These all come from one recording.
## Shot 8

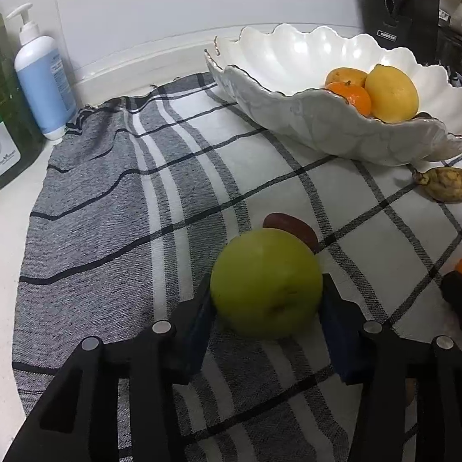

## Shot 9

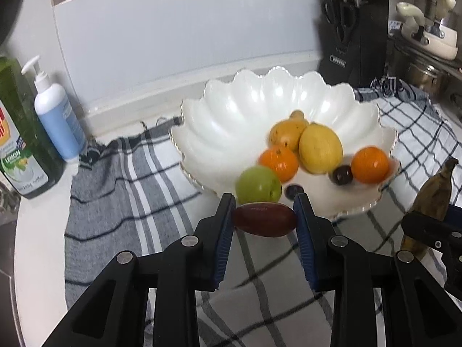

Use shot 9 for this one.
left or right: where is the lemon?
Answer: right
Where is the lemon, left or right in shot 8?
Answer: right
